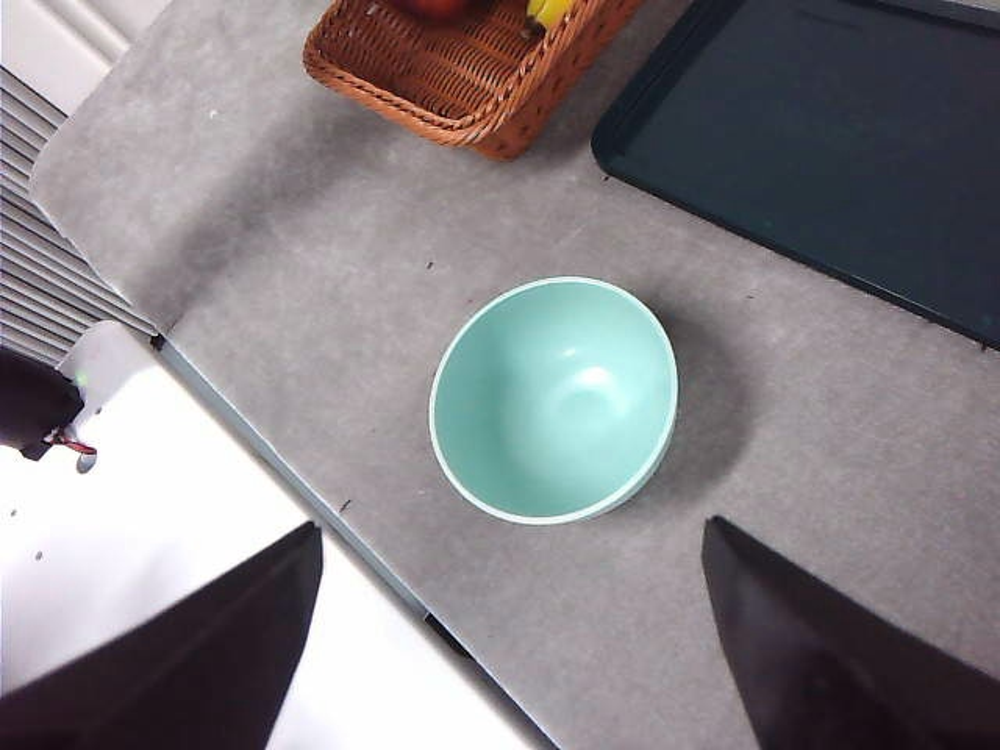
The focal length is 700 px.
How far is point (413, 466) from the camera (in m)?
0.40
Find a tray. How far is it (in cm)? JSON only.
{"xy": [814, 158], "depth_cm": 37.2}
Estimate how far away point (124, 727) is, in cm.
7.0
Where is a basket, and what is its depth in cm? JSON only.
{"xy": [452, 69], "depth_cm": 49.6}
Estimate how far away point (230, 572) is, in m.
0.10
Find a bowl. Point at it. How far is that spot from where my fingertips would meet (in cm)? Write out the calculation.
Where the fingertips would meet: pixel (518, 542), depth ~ 12.3 cm
Bowl: pixel (553, 399), depth ~ 37.7 cm
Ahead = object depth - fingertip depth = 37.7 - 12.3 = 25.4 cm
Right of the fingertips ~ 2.1 cm
Down from the fingertips ~ -1.6 cm
Straight-line distance = sqrt(ahead**2 + right**2 + down**2) = sqrt(25.4**2 + 2.1**2 + (-1.6)**2) = 25.5 cm
